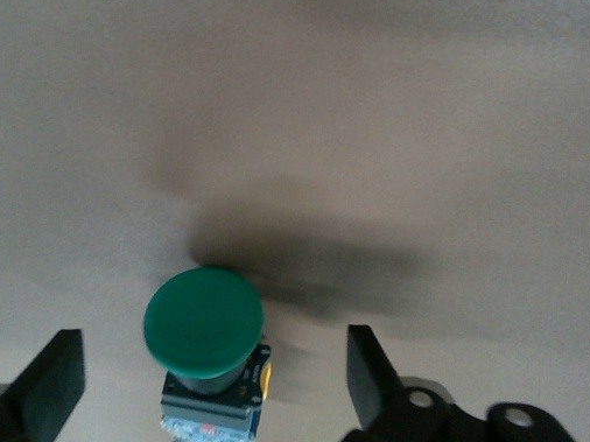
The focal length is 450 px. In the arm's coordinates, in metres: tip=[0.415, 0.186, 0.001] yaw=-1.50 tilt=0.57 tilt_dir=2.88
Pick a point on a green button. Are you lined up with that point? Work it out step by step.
Green button: pixel (204, 316)
Going straight down, the gripper lands at: (218, 338)
Gap right in the picture ≈ 0.000 m
Gap up in the picture ≈ 0.024 m
Picture right, in the arm's axes = (cos(yaw), sin(yaw)) = (cos(-1.50), sin(-1.50)) = (0.071, -0.997)
Picture up, in the arm's axes = (-sin(yaw), cos(yaw)) = (0.997, 0.071)
Move = gap right * picture right + gap up * picture up = 0.000 * (0.071, -0.997) + 0.024 * (0.997, 0.071) = (0.024, 0.002) m
Target = tip + move = (0.415, 0.186) + (0.024, 0.002) = (0.439, 0.188) m
Length of the move = sqrt(0.024^2 + 0.002^2) = 0.024 m
Lined up (within 0.02 m)? 0.024 >= 0.02, so no
